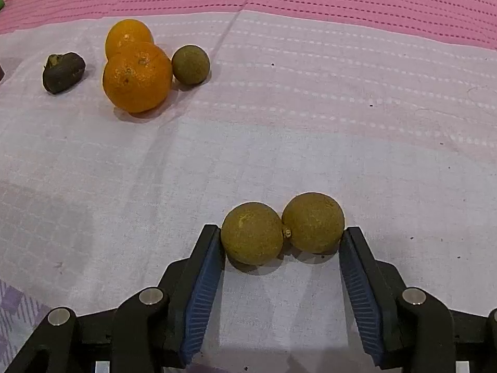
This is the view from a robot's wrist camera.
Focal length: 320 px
Prompt: Which side of the dark fruit located at [64, 69], right or left from the camera's view, can a gripper come in from sideways with no risk of bumping the brownish fruit located at [313, 217]?
Response: left

Prompt: Which appears later when sweeping across the photo from left to right, the dark fruit located at [64, 69] or the brownish fruit located at [313, 217]?
Response: the brownish fruit

Prompt: If a gradient fades the image to black at its top edge, which of the brownish fruit located at [313, 217] or the dark fruit located at [64, 69] would be dimmed more?
Response: the dark fruit

Prompt: Using the usual image convention with the origin at the top-left corner, which has a greater row index: the brownish fruit located at [313, 217] or the dark fruit located at [64, 69]?
Response: the brownish fruit

